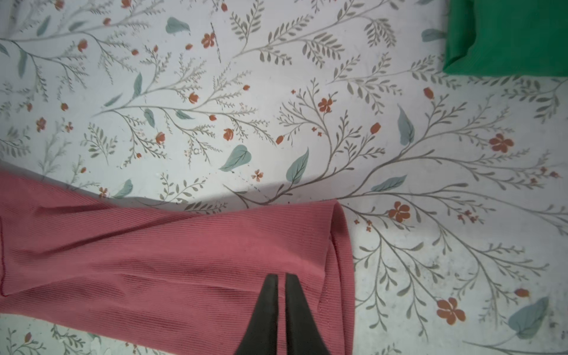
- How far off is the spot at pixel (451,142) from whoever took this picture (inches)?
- Around 6.3 in.
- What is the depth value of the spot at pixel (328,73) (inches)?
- Depth: 7.2 in.
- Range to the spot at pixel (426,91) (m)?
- Maybe 0.167 m.
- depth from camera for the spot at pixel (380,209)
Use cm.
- Estimated at 16.5 cm.
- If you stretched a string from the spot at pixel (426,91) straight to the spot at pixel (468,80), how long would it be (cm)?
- Approximately 3.1 cm.
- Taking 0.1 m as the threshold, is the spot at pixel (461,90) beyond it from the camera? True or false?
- true
